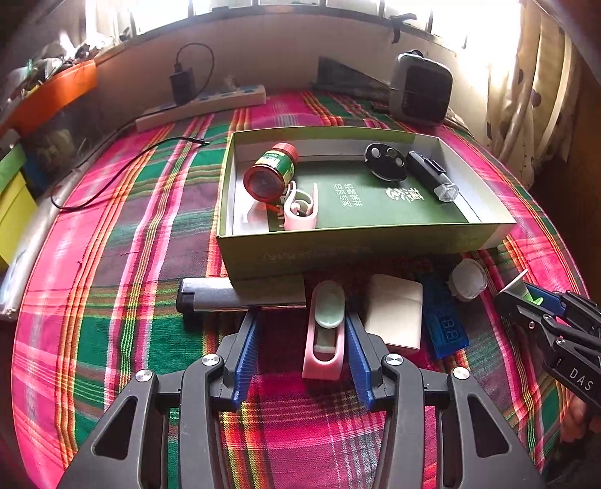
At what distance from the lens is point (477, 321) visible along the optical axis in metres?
0.125

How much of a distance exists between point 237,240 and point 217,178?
0.131 m

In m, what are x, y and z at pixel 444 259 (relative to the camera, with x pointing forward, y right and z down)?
(0.155, 0.112, 0.003)

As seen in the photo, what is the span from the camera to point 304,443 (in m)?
0.088

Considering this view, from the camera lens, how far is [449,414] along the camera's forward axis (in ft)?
0.167

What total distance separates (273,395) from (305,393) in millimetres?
16

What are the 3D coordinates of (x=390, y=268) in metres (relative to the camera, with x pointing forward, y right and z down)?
(0.147, 0.061, 0.009)

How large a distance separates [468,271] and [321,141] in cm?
17.8

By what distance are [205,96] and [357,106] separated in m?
0.288

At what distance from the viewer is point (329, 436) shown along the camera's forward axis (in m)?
0.090

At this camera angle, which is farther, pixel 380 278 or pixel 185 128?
pixel 185 128

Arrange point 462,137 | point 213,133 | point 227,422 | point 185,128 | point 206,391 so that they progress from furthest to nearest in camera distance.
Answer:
point 462,137 → point 185,128 → point 213,133 → point 227,422 → point 206,391

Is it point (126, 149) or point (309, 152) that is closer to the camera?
point (309, 152)

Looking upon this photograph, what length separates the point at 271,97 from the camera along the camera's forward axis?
381 millimetres

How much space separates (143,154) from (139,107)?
26.8 cm

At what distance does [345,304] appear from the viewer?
11.2 centimetres

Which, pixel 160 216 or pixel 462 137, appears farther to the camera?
pixel 462 137

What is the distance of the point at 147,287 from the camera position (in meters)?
0.135

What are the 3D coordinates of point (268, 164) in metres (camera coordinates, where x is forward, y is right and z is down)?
(0.155, -0.022, -0.065)

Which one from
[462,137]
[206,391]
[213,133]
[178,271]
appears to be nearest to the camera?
[206,391]

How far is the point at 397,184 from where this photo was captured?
0.204 m

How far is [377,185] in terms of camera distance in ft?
0.658

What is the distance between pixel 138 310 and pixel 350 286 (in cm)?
14.2
